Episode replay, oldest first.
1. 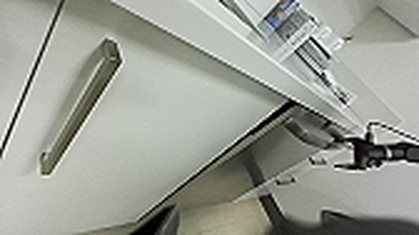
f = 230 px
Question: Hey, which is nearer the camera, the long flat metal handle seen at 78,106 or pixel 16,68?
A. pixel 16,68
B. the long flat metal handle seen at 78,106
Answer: A

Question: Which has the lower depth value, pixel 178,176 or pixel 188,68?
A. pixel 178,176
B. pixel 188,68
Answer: B

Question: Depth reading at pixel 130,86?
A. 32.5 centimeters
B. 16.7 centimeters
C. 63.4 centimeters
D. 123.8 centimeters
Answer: A

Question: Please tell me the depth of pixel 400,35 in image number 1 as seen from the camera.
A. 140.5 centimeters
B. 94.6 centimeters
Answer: A

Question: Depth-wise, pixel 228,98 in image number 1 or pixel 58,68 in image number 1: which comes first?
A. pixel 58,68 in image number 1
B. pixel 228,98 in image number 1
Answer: A

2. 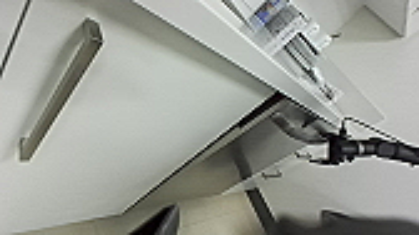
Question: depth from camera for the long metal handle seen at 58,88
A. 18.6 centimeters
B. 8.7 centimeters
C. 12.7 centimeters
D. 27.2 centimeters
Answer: D

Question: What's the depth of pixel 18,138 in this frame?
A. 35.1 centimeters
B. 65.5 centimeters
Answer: A

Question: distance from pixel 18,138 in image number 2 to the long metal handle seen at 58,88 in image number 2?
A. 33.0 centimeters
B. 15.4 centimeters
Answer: B

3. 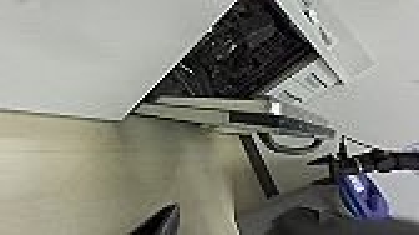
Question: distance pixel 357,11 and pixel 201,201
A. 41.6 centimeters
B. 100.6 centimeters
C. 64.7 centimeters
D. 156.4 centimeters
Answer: D

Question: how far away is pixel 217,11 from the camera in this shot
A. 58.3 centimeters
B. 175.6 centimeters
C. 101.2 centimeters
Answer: A

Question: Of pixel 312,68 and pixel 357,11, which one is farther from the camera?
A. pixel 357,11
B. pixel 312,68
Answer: A

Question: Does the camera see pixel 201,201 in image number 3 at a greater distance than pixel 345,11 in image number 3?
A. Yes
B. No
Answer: B

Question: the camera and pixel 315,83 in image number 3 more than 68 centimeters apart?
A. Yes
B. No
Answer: A

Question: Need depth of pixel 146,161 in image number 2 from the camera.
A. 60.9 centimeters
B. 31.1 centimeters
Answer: A

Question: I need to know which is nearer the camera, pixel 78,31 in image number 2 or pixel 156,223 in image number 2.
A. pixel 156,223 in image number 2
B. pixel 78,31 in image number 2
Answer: A

